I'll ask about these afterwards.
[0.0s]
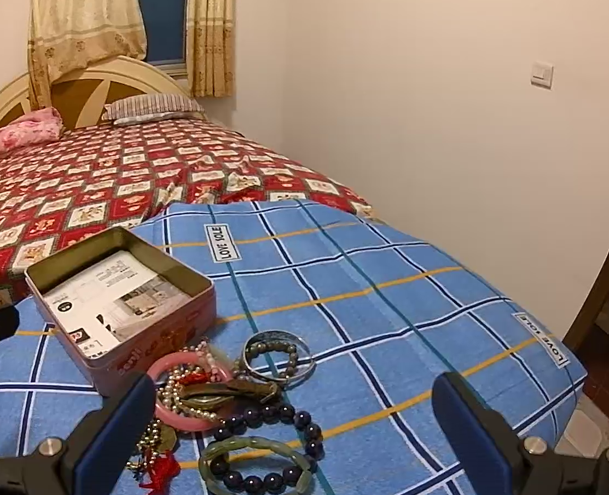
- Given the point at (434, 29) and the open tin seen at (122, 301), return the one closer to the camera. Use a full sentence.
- Depth-wise, of the point at (434, 29) and the open tin seen at (122, 301), the nearer is the open tin seen at (122, 301).
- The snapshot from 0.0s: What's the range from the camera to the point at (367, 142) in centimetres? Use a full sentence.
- Relative to the camera, the point at (367, 142) sits at a depth of 179.4 centimetres.
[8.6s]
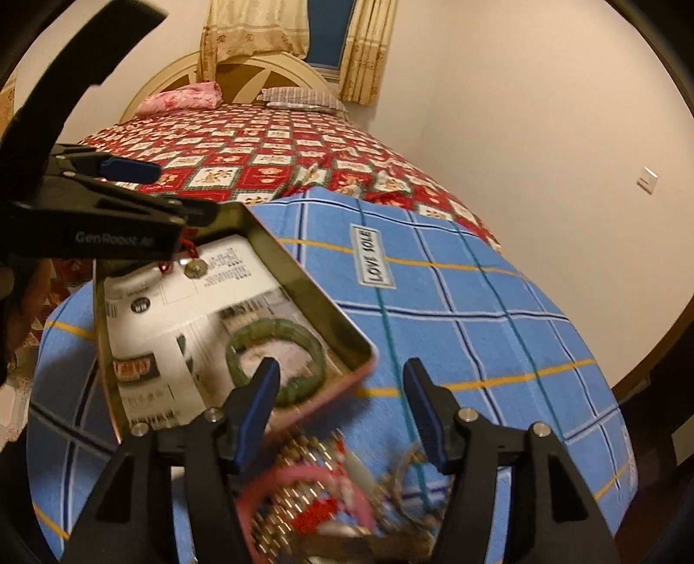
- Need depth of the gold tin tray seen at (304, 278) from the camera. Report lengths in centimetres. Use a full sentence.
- The distance between the camera and the gold tin tray seen at (304, 278) comes out to 19.1 centimetres.
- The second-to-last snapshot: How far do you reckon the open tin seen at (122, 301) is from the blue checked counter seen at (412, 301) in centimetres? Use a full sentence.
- In the real scene, the open tin seen at (122, 301) and the blue checked counter seen at (412, 301) are separated by 33.7 centimetres, point to point.
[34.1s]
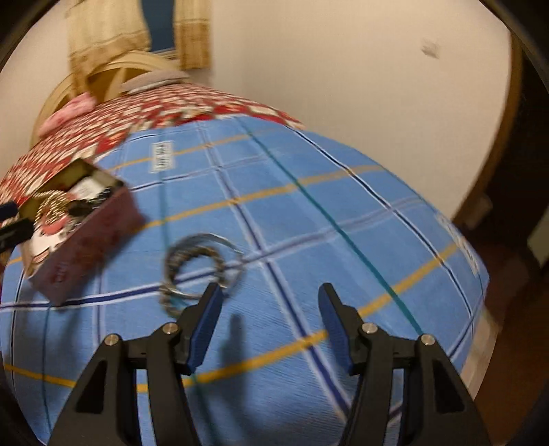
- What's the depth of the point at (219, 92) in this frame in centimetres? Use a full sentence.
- The estimated depth of the point at (219, 92) from the camera is 86.5 centimetres.
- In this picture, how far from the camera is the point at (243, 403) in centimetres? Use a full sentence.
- In camera coordinates, the point at (243, 403) has a depth of 9.8 centimetres.
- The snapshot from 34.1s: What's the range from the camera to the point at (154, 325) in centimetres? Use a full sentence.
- The point at (154, 325) appears at a camera distance of 13.2 centimetres.
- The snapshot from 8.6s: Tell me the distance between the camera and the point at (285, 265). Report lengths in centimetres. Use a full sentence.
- The point at (285, 265) is at a depth of 21.6 centimetres.
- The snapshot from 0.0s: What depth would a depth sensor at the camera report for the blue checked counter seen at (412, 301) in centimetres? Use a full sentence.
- The blue checked counter seen at (412, 301) is at a depth of 37.8 centimetres.
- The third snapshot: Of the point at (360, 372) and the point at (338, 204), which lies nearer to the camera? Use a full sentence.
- Of the point at (360, 372) and the point at (338, 204), the camera is closer to the point at (360, 372).
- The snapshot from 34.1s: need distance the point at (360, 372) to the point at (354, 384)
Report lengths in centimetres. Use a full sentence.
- The real-world distance between the point at (360, 372) and the point at (354, 384) is approximately 6.5 centimetres.
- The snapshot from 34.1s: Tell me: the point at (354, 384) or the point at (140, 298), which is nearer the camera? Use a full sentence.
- Of the point at (354, 384) and the point at (140, 298), nearest the camera position is the point at (354, 384).
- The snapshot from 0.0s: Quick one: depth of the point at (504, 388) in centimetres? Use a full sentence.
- The camera is separated from the point at (504, 388) by 25.3 centimetres.
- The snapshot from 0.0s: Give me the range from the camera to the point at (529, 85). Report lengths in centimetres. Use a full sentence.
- Looking through the camera, the point at (529, 85) is about 93.2 centimetres away.
